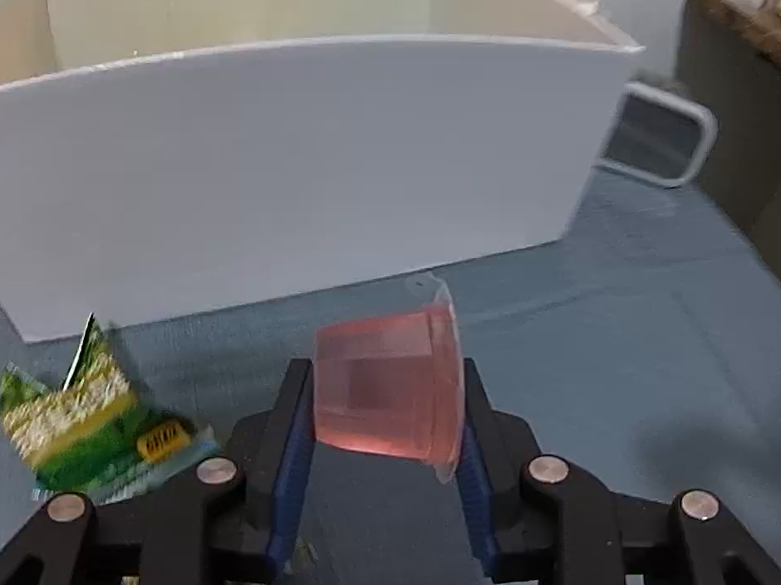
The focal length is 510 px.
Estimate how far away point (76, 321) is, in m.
0.188
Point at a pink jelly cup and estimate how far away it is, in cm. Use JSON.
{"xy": [375, 382], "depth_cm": 10.4}
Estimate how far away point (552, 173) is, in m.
0.235
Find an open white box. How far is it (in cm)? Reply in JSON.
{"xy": [258, 158], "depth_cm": 16.9}
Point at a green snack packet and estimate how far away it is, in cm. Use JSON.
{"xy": [93, 423], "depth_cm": 14.4}
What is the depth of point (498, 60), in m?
0.175
